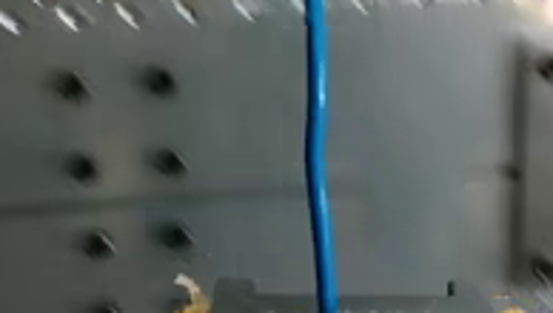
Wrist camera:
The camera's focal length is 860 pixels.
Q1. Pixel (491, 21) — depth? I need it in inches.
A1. Around 12.0in.

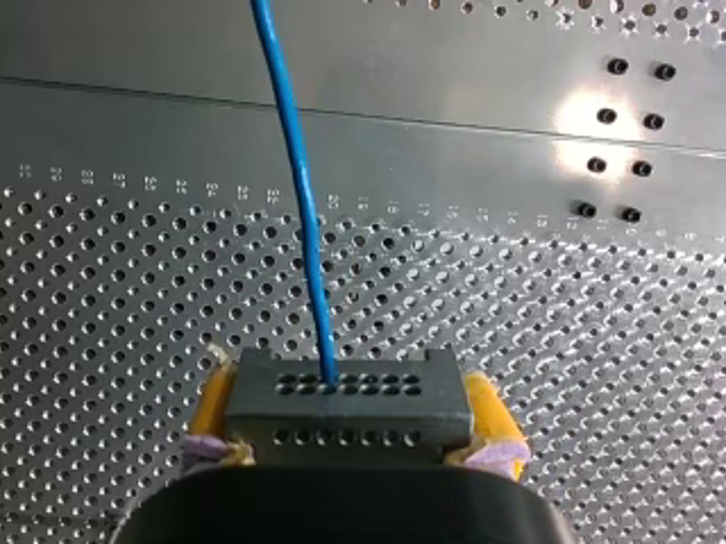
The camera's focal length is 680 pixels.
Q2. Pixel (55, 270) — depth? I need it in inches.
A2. Around 18.0in.

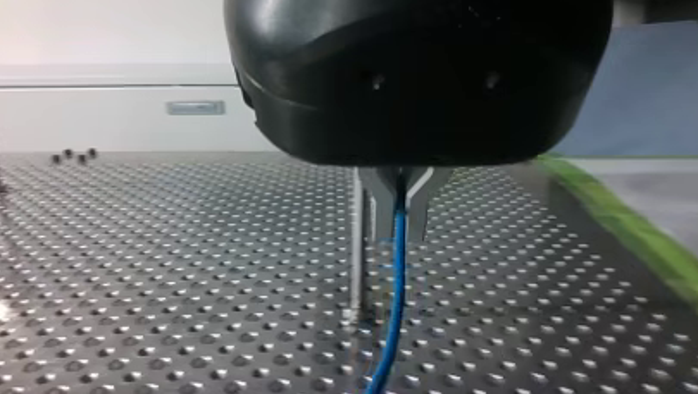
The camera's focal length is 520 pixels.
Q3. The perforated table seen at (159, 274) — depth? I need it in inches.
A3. Around 13.7in.

